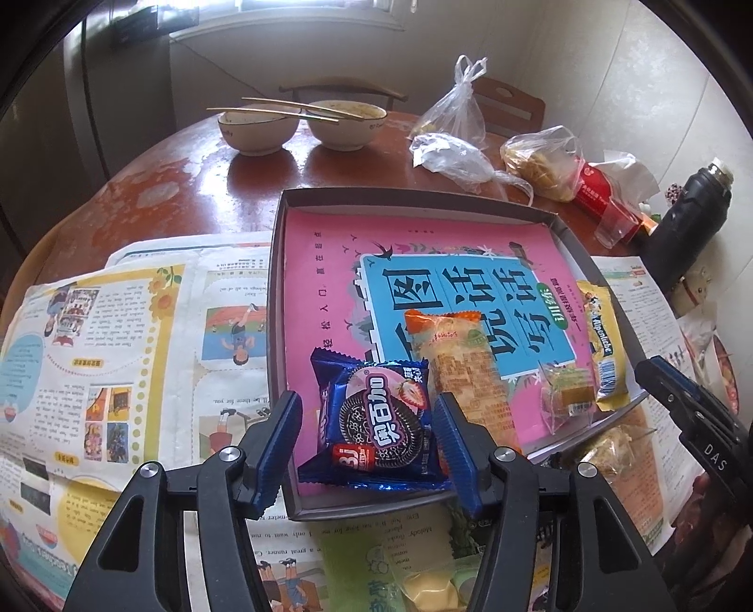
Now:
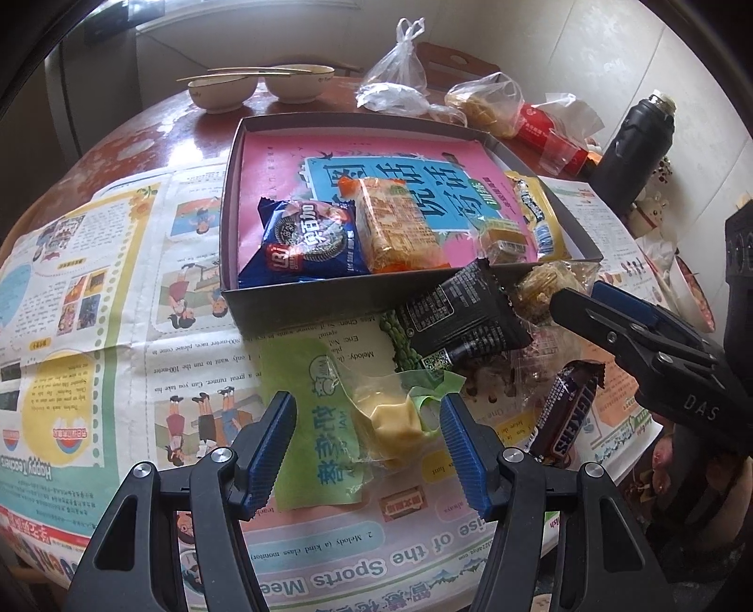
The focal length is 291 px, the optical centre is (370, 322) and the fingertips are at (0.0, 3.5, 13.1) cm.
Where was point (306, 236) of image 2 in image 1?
[376, 431]
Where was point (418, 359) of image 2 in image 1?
[474, 546]
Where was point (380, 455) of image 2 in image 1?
out of view
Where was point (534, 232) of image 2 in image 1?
[599, 366]
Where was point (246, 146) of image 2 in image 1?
[289, 232]
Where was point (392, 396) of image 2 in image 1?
[437, 576]
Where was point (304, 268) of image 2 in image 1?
[374, 471]
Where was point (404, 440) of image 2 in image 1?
out of view
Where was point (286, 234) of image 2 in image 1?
[353, 427]
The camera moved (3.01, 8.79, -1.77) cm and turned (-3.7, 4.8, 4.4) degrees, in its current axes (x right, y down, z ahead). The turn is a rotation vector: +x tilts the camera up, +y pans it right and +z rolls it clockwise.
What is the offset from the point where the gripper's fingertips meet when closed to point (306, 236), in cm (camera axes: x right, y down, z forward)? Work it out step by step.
Same point in image 1: (376, 431)
Lens distortion: small
With the camera's turn undone = (376, 431) rotated by (3.7, -4.8, -4.4) degrees = (359, 410)
Parallax in y = 410 - 236 = 174 px
Pixels from centre = 410 - 322 = 88 px
Depth = (focal length · move down - pixels from centre · move ahead) / parallax = (291 · 8.79 - 88 · (-1.77)) / 174 = (2557.89 - (-155.76)) / 174 = 2713.65 / 174 = 15.6 cm
Right of the camera ≈ -3.6 cm
Down from the camera ≈ -4.8 cm
Offset = (right, down, depth) - fingertips = (-3.6, -4.8, 15.6) - (0.0, 3.5, 13.1) = (-3.6, -8.3, 2.5) cm
Would the fingertips close on that exact spot? no
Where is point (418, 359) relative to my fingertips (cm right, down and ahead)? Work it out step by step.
Same point in image 1: (474, 546)
Lens distortion: too large to triangulate
Depth ≈ 14.2 cm
Right of the camera = (x - centre x) · depth / focal length = (418 - 370) · 14.2 / 291 = 2.3 cm
Down from the camera = (y - centre y) · depth / focal length = (359 - 322) · 14.2 / 291 = 1.8 cm
Offset = (right, down, depth) - fingertips = (2.3, 1.8, 14.2) - (0.0, 3.5, 13.1) = (2.3, -1.7, 1.1) cm
Would the fingertips close on that exact spot? no
